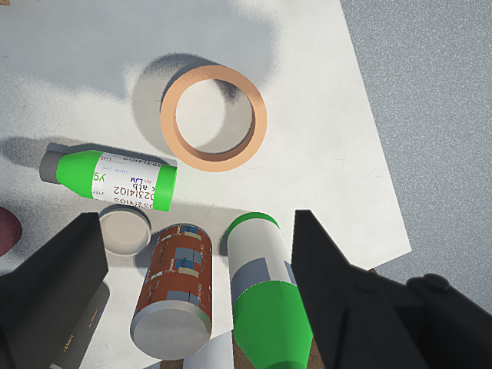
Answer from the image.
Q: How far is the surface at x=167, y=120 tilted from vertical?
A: ~90 deg
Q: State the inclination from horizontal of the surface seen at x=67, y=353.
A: ~90 deg
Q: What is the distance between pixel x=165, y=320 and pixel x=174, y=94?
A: ~0.188 meters
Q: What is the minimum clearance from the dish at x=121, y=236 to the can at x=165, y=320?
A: ~0.007 meters
